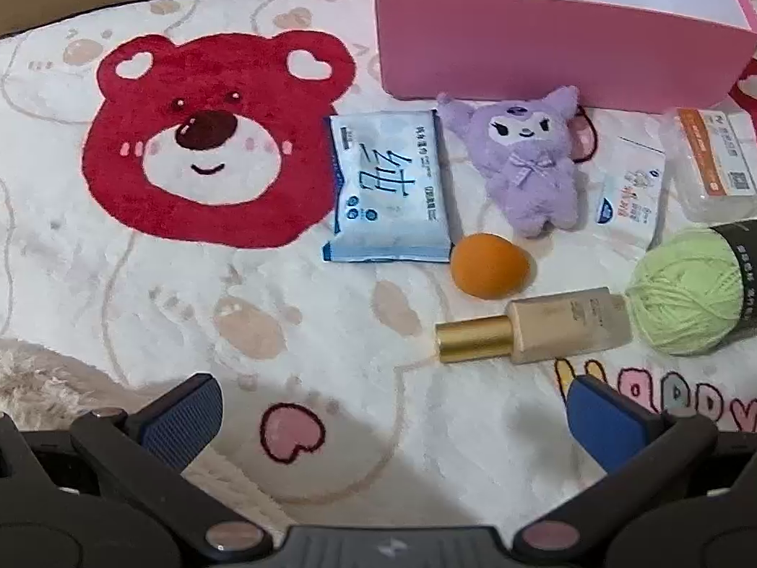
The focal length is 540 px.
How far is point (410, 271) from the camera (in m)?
0.356
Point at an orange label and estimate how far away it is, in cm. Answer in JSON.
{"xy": [718, 162], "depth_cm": 34.7}
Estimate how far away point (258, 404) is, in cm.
31.9
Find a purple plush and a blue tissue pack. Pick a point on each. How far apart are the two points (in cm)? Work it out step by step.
Purple plush: pixel (518, 155), depth ≈ 35.4 cm
Blue tissue pack: pixel (389, 188), depth ≈ 36.6 cm
Gap across the image ≈ 9.0 cm
Depth gap = 36.6 − 35.4 = 1.2 cm
Distance = √(gap across the image² + depth gap²) = √(9.0² + 1.2²) = 9.1 cm
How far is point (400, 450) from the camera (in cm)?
30.6
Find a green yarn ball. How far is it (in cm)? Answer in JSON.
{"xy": [716, 289], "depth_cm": 26.9}
